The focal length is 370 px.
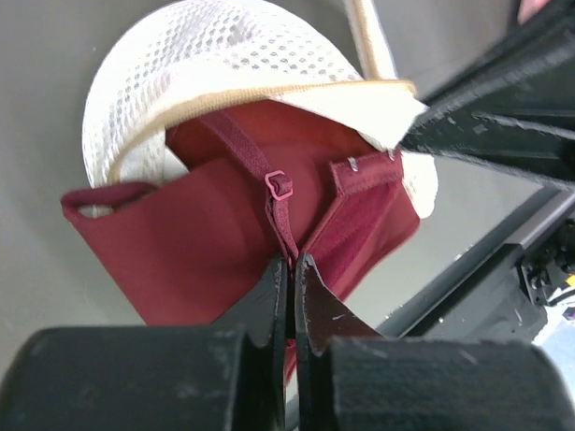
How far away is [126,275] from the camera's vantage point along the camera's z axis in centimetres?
15.0

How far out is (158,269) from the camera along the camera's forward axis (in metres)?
0.150

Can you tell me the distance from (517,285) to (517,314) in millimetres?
33

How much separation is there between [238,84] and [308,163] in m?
0.041

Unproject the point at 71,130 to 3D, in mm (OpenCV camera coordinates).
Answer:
(-121, -47, 203)

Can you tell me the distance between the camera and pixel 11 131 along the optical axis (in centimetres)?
19.0

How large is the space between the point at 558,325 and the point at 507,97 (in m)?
0.450

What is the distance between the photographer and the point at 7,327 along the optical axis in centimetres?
19.2

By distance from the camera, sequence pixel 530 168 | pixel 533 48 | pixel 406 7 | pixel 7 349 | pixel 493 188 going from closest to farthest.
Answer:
pixel 533 48 < pixel 530 168 < pixel 7 349 < pixel 406 7 < pixel 493 188

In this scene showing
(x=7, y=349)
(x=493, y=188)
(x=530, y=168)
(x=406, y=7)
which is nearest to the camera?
(x=530, y=168)

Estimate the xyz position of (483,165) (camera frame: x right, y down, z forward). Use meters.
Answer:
(0.088, -0.023, 0.163)

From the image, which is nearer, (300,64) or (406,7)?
(300,64)

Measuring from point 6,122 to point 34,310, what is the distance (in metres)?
0.101

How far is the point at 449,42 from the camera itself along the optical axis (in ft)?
1.142

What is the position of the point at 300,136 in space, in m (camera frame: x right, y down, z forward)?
(0.006, -0.033, 0.154)

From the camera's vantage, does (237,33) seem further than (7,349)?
No

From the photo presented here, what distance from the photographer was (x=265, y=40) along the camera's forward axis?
147mm

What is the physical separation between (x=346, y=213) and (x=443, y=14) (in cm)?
29.4

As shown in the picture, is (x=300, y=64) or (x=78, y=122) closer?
(x=300, y=64)

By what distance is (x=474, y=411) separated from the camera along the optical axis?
2.9 cm

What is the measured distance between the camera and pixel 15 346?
0.194m

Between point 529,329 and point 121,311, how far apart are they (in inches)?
17.37

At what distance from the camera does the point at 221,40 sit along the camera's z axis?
0.164 meters
